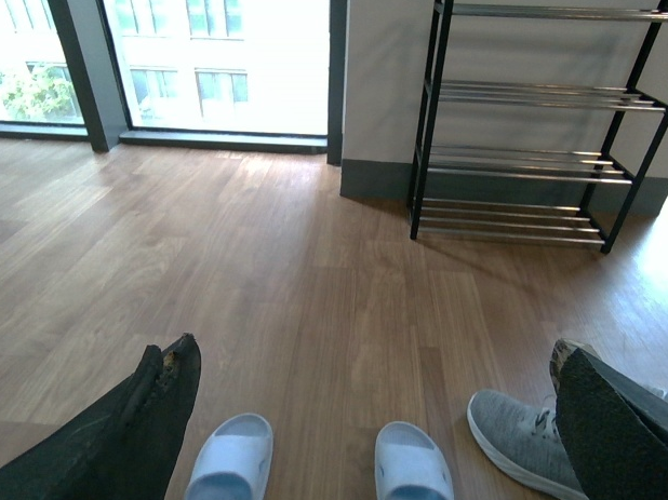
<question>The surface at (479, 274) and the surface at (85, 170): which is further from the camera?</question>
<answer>surface at (85, 170)</answer>
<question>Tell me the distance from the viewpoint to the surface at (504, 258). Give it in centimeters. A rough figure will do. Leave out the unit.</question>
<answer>101</answer>
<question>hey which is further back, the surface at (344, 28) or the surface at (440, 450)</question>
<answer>surface at (344, 28)</answer>
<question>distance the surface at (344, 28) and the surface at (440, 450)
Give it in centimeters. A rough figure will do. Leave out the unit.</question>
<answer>126</answer>
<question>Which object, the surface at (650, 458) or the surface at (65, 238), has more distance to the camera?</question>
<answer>surface at (65, 238)</answer>
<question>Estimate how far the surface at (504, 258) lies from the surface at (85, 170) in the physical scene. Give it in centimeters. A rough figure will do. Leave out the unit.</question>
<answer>139</answer>
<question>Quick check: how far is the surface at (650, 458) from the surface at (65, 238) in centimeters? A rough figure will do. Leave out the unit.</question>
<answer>126</answer>
